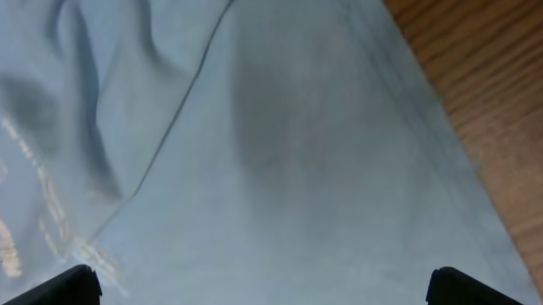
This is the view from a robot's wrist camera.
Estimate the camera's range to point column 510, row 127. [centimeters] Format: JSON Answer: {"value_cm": 15}
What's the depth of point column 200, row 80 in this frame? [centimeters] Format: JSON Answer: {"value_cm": 17}
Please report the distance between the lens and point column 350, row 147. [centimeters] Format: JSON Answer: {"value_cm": 17}
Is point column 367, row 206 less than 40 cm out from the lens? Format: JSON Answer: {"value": true}
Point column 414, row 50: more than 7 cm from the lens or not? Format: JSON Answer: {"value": true}
